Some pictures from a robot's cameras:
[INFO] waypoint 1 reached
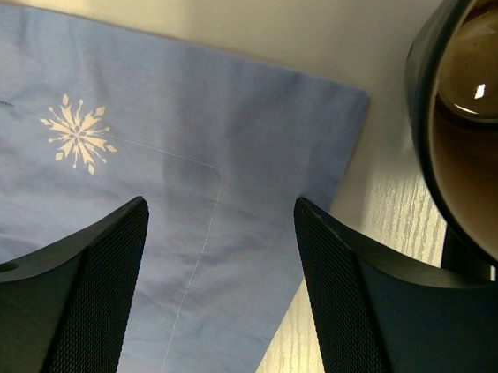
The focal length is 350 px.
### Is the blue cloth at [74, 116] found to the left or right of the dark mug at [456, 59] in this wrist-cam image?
left

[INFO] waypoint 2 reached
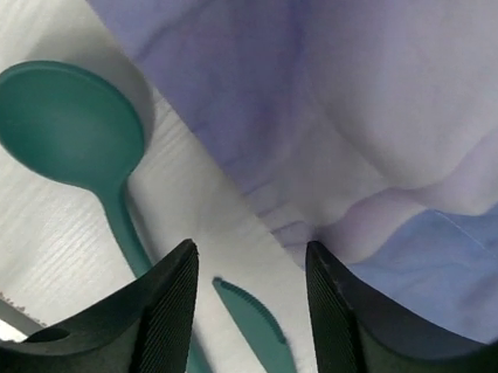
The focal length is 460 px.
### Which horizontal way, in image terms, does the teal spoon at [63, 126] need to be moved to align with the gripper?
right

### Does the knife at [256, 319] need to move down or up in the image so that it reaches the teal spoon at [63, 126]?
up

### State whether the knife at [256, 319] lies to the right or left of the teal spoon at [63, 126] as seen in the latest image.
right

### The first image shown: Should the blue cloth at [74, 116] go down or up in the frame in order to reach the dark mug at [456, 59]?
up

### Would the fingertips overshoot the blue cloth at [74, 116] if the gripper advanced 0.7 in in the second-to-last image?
no

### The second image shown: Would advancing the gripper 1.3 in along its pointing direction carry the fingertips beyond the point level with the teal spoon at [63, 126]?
yes

